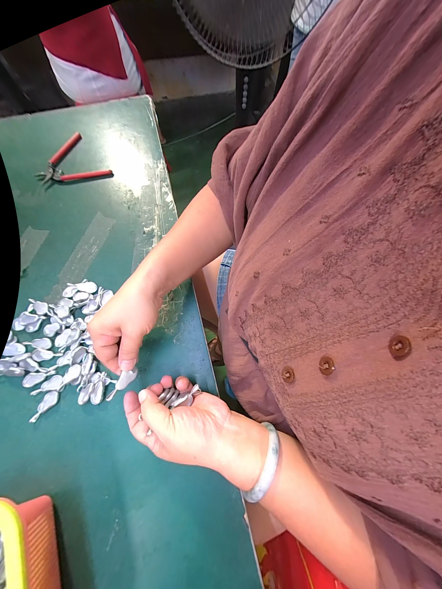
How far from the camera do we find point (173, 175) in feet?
4.714

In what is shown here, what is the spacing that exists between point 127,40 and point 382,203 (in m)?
1.151

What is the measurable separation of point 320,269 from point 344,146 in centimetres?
8.3

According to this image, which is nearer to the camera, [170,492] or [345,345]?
[345,345]

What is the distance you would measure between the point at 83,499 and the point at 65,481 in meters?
0.031

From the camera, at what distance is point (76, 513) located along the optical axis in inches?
9.10

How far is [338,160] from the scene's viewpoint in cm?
13.6

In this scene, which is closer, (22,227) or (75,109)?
(22,227)

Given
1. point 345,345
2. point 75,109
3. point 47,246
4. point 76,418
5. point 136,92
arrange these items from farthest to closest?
point 136,92, point 75,109, point 47,246, point 76,418, point 345,345

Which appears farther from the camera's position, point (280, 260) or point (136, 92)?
point (136, 92)

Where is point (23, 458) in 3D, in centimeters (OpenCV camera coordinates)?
(-25.0, 20.8, 24.9)

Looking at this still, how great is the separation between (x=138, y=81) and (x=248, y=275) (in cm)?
118.1

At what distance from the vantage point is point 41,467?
0.805 ft

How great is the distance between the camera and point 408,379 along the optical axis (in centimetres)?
10.8

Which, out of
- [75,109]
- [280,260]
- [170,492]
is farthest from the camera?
[75,109]

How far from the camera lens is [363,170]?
127 mm

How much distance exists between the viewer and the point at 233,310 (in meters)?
0.219

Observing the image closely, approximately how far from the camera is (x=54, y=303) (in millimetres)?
314

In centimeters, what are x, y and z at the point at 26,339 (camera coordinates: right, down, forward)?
(-29.6, 6.8, 29.9)

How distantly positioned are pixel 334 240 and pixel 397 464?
140 mm

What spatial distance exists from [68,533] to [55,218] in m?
0.464

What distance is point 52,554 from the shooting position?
205mm

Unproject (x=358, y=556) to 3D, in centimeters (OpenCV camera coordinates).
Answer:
(11.3, 21.6, 16.2)
